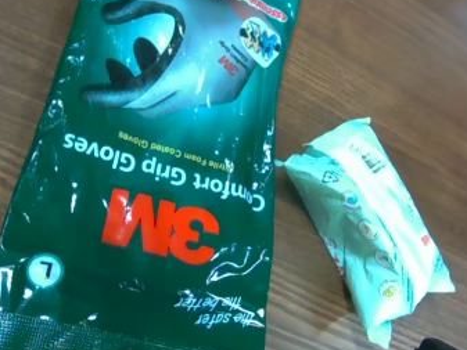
If air were blown at the pale green packet @ 344,175 from the photo's middle outward, which way would the pale green packet @ 344,175 be pushed, left or right?
right

Sweeping a vertical line from the image's left edge toward its right, would it reach the green glove pack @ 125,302 before the pale green packet @ 344,175?
yes

I want a half-size crop that excludes the green glove pack. Which half do I discard, right or left?
left

